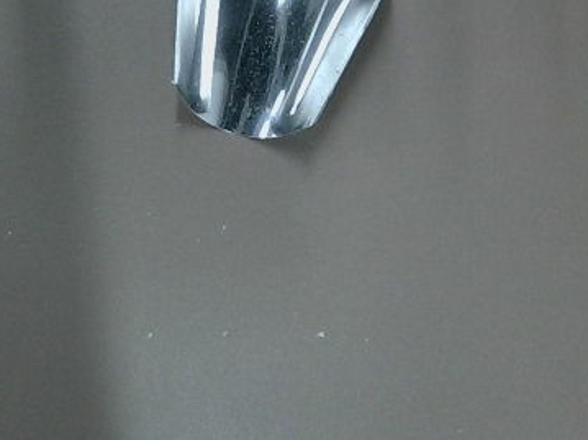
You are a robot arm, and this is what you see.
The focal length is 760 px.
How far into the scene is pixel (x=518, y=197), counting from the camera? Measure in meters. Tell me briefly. Pixel (x=518, y=197) sits 0.380 m from the camera.
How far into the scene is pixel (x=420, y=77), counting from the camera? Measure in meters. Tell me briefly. Pixel (x=420, y=77) sits 0.371 m from the camera.
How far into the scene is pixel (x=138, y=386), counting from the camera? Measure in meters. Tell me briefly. Pixel (x=138, y=386) sits 0.362 m from the camera.
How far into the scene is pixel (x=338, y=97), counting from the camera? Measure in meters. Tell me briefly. Pixel (x=338, y=97) sits 0.367 m from the camera.
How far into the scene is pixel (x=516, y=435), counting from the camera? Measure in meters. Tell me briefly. Pixel (x=516, y=435) sits 0.386 m from the camera.
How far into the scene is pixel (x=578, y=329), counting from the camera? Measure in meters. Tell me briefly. Pixel (x=578, y=329) sits 0.388 m from the camera.
